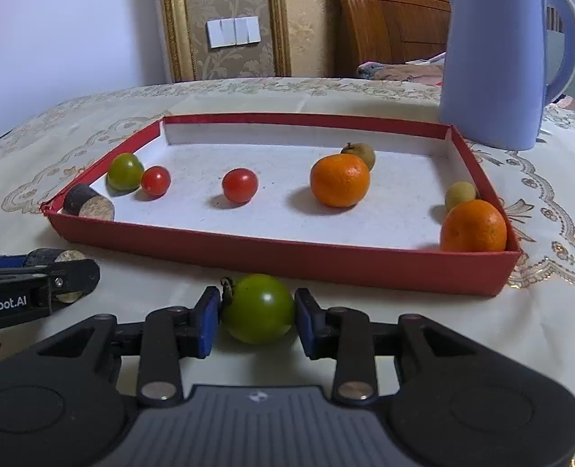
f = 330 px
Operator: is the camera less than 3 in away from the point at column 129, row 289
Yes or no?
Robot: no
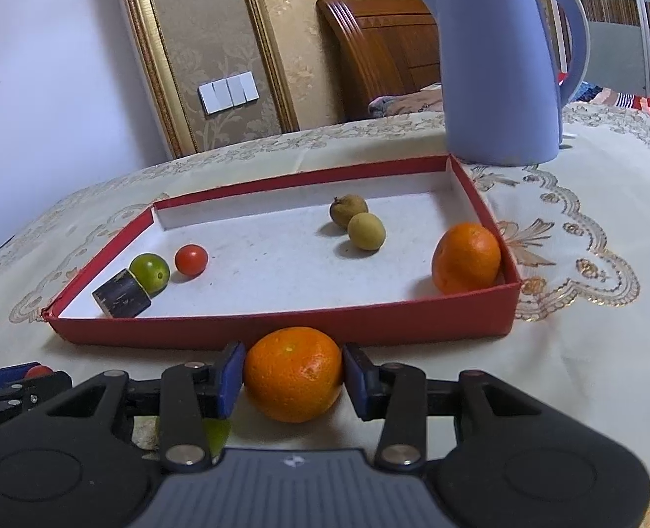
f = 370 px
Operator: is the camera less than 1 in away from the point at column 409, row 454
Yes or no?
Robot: no
